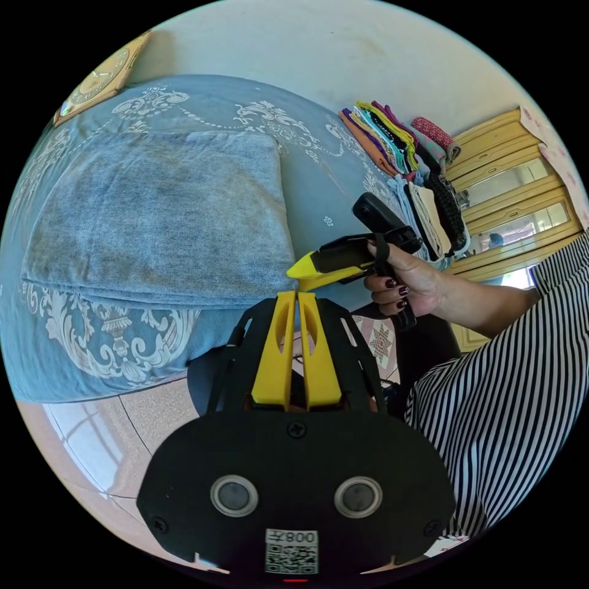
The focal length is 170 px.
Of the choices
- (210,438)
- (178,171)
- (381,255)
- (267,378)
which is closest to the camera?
(210,438)

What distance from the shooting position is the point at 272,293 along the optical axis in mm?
235

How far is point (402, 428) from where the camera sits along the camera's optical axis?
4.4 centimetres

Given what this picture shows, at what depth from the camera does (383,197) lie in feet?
2.179

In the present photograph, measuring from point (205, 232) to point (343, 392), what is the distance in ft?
0.812

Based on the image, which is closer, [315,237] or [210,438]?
[210,438]

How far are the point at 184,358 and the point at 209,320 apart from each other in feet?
0.240

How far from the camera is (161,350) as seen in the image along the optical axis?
7.60 inches

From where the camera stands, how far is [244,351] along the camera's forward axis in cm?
7.9

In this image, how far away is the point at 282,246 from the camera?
0.260 m

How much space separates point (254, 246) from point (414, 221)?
0.919 meters

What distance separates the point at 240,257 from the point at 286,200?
227 millimetres

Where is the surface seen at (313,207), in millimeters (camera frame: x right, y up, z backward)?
(41, 237, -400)

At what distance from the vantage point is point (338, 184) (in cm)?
49.1

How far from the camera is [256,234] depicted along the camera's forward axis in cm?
24.6

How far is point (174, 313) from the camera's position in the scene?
8.27 inches

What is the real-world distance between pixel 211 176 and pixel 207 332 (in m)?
0.267

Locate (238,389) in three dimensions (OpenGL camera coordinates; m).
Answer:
(-0.024, -0.037, -0.064)

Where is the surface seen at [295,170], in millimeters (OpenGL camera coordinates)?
(-5, 368, -404)

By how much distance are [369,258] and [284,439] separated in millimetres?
189

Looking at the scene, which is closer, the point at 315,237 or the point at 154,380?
the point at 154,380

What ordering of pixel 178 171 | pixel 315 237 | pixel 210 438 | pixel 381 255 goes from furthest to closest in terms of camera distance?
pixel 315 237, pixel 178 171, pixel 381 255, pixel 210 438

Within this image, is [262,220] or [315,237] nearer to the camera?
[262,220]
